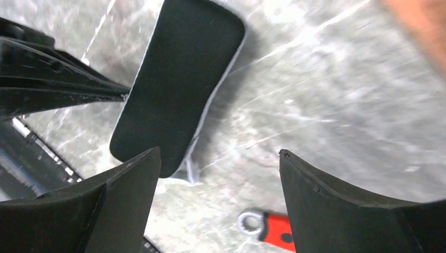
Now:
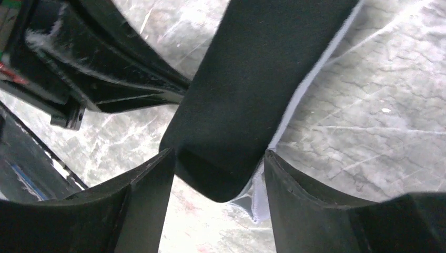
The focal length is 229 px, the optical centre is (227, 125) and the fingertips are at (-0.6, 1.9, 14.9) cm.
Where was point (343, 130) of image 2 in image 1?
[259, 113]
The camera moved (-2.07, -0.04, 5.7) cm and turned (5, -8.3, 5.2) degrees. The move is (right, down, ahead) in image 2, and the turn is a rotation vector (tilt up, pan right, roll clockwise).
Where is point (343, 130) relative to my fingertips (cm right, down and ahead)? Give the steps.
Same point in image 1: (259, 113)
Lens distortion: small
Corrected for the turn = (259, 113) rotated by (-5, 8.3, -5.2) degrees = (293, 128)
Shift in x = 293 - 343 = -50 px
Pixels from centre = 293 - 227 = 66 px
Depth = (focal length * move right - pixels from centre * move ahead) / shift = (229 * (-2.07) - 66 * 5.7) / (-50) = (-474.03 - 376.2) / (-50) = -850.23 / (-50) = 17.0 cm
Right of the camera = (x - centre x) * depth / focal length = (343 - 227) * 17.0 / 229 = 8.6 cm
Down from the camera = (y - centre y) * depth / focal length = (130 - 125) * 17.0 / 229 = 0.4 cm
Offset = (right, down, depth) - fingertips = (8.6, 0.4, 17.0) - (-0.6, 1.9, 14.9) = (9.2, -1.5, 2.1) cm
Is that point where the fingertips would close? no
